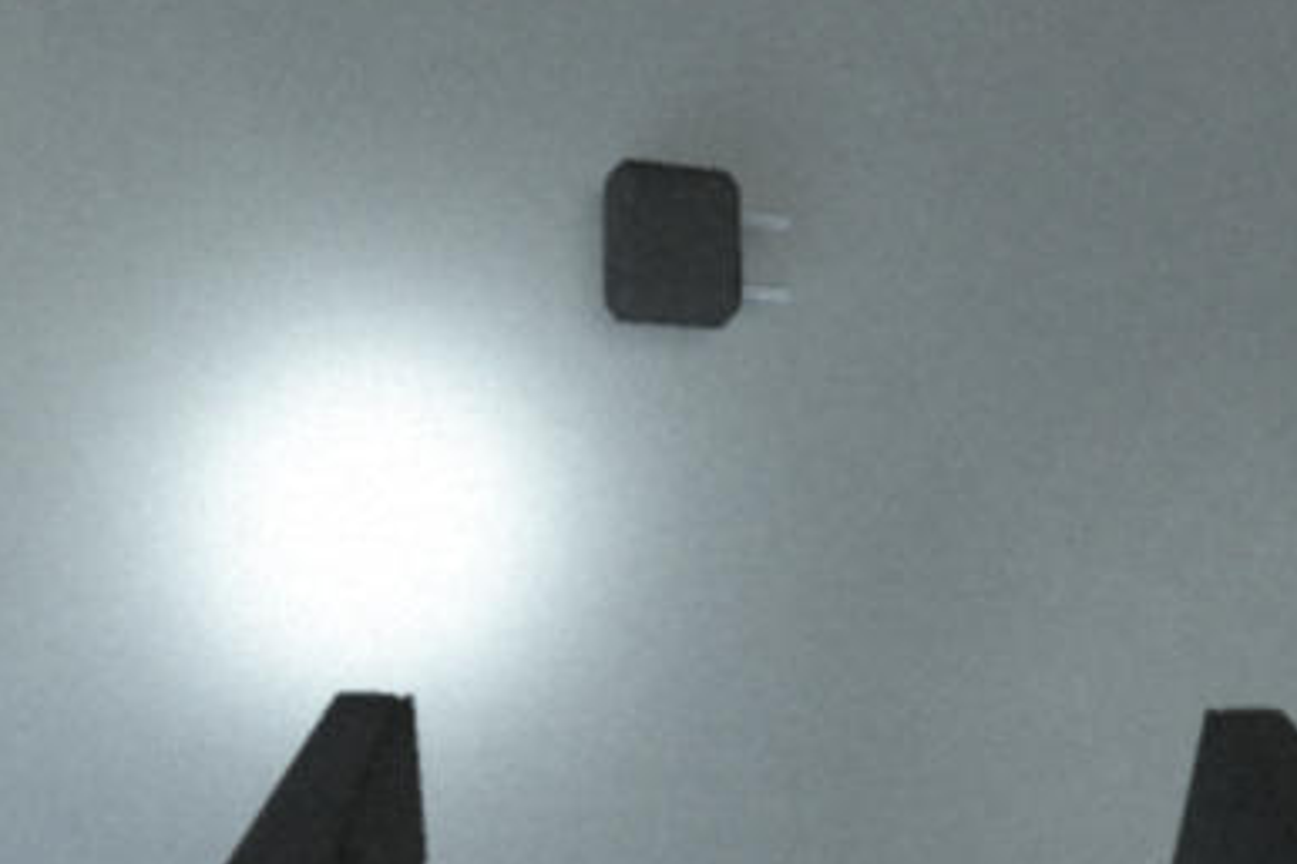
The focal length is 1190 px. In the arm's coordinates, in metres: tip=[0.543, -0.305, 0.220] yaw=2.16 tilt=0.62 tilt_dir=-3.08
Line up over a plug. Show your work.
Plug: at (680, 247)
Where the gripper would land if lowered straight down: (440, 675)
Offset right in the image ≈ 0.050 m
Offset up in the image ≈ 0.102 m
Image right, in the arm's axes = (cos(yaw), sin(yaw)) = (cos(2.16), sin(2.16)) = (-0.556, 0.831)
Image up, in the arm's axes = (-sin(yaw), cos(yaw)) = (-0.831, -0.556)
Move = offset right * image right + offset up * image up = 0.050 * (-0.556, 0.831) + 0.102 * (-0.831, -0.556) = (-0.113, -0.015) m
Goal = tip + move = (0.543, -0.305) + (-0.113, -0.015) = (0.430, -0.320) m
Distance to move = sqrt((-0.113)^2 + (-0.015)^2) = 0.114 m
Lined up to begin with (within 0.02 m)? 0.114 >= 0.02, so no
